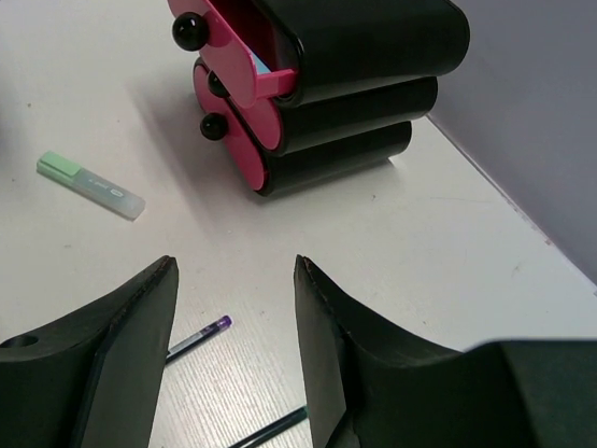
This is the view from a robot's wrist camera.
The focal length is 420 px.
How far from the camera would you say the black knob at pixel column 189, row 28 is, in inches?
Around 14 in.
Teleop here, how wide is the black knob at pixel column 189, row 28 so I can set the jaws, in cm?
Around 3 cm.
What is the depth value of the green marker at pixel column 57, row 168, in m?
Around 0.42 m.
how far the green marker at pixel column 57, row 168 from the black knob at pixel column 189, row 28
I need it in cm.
Around 19 cm.
